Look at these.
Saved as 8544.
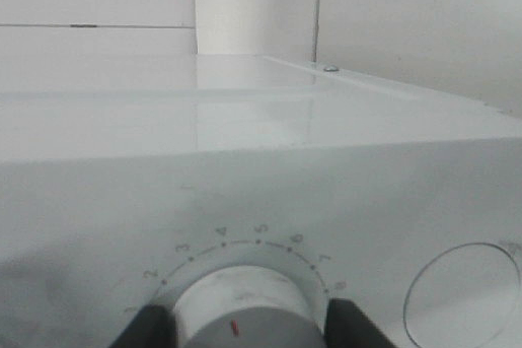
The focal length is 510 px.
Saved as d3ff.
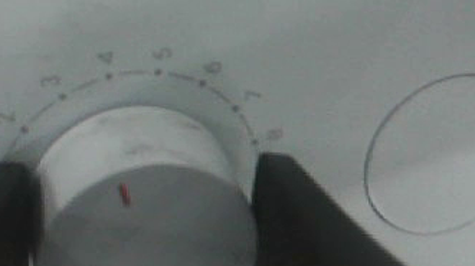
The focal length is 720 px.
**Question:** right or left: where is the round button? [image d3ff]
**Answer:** right

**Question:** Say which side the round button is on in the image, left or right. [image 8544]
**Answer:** right

